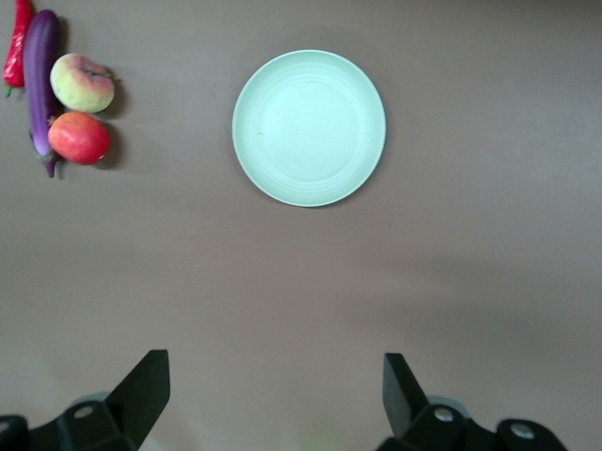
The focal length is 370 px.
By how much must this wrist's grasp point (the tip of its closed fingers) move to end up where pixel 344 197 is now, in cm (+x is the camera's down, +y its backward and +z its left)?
(-10.6, -41.5, -7.6)

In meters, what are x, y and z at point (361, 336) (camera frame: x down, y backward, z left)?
(0.188, -0.623, -0.100)

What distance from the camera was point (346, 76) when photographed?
20.99 inches

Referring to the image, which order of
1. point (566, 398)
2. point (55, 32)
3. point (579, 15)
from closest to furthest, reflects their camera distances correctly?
point (579, 15), point (55, 32), point (566, 398)

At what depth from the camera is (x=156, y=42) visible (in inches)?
22.00

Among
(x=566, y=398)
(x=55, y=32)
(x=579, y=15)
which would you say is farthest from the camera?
(x=566, y=398)

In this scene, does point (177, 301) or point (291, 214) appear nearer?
point (291, 214)

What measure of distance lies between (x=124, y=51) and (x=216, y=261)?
0.365 meters

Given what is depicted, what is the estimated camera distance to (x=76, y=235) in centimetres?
63.4

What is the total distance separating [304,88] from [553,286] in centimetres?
50.2

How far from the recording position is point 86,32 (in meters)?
0.565

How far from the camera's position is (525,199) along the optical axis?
1.821 ft

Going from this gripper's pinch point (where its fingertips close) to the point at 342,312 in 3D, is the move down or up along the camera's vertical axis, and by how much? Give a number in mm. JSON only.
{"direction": "down", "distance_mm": 85}

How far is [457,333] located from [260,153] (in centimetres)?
44.0

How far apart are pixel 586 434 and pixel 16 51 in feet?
3.689

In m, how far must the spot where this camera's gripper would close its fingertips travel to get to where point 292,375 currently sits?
0.528

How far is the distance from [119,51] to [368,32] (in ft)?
1.263

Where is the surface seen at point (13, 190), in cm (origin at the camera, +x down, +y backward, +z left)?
(-6.4, -62.8, 50.5)

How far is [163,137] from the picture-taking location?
0.587 metres

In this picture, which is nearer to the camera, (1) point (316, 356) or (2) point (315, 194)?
(2) point (315, 194)

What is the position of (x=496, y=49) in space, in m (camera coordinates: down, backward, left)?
(-0.256, -0.519, -0.277)

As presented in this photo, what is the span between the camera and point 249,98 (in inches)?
21.43

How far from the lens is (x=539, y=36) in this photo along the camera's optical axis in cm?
51.0

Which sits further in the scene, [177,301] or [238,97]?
[177,301]

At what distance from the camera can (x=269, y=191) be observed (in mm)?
574

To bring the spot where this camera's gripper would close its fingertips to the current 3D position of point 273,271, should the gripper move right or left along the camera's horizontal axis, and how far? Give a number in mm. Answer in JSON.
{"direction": "left", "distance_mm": 40}

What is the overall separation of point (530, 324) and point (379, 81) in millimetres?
461
